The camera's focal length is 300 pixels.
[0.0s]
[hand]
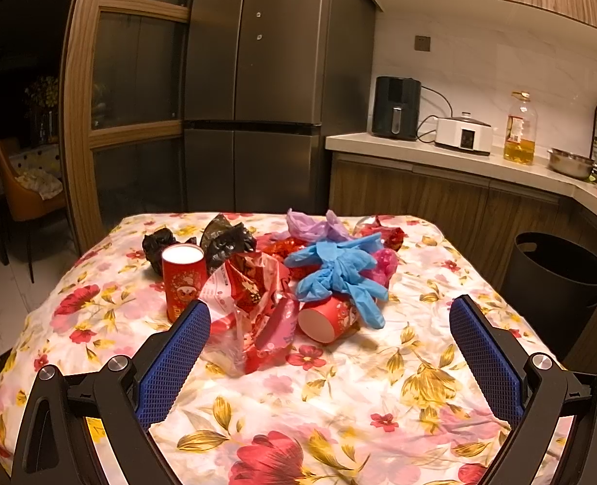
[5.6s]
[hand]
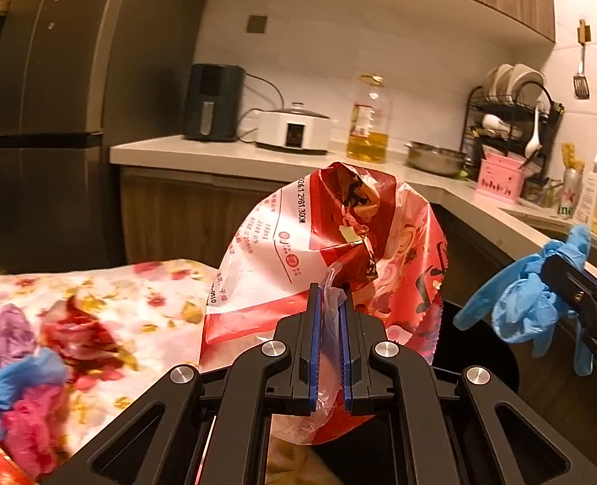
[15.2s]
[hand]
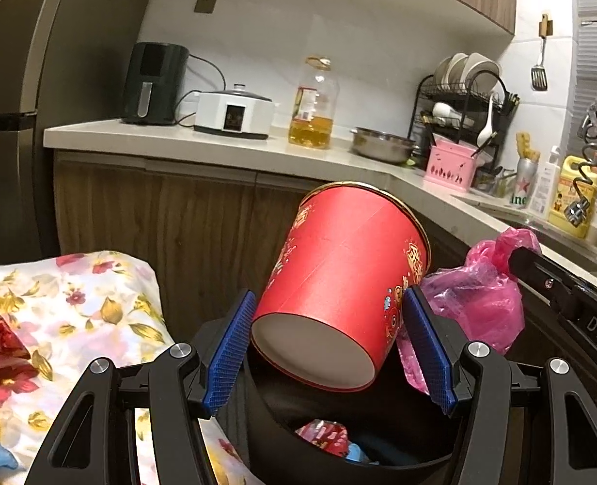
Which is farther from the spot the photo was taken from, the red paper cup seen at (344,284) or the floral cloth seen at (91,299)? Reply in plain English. It's the floral cloth.
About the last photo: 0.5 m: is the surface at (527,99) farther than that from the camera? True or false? true
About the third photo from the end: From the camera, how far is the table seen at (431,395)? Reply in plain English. The depth is 0.274 m.
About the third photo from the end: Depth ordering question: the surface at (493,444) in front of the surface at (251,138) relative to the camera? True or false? true
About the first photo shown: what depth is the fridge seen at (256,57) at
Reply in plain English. I'd say 0.979 m.
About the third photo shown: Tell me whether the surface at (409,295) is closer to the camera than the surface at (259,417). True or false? true
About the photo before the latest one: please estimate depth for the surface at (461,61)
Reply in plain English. 1.069 m from the camera.
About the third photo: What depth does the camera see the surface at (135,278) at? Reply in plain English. I'd estimate 0.382 m.
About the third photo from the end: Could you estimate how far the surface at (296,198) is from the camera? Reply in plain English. 1.132 m, roughly.
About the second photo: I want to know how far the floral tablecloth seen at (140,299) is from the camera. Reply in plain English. 0.411 m from the camera.
